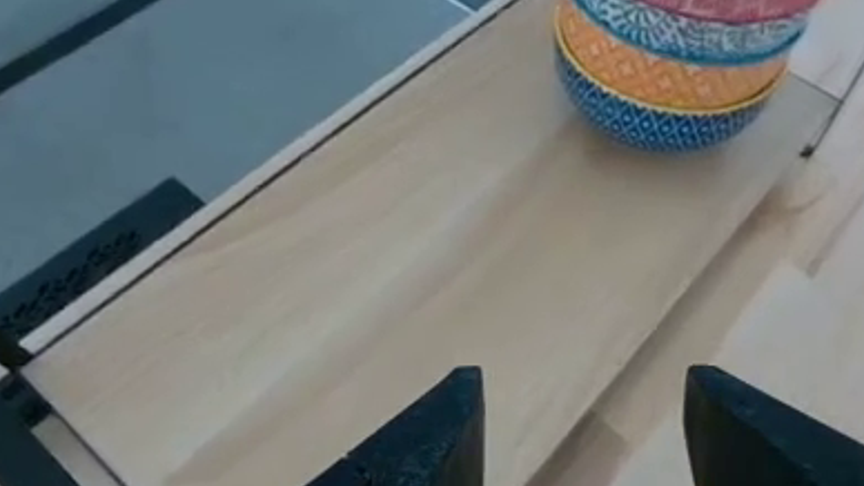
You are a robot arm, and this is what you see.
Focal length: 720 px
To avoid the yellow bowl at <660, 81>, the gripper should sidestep left.
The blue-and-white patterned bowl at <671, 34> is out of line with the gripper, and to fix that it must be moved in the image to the left.
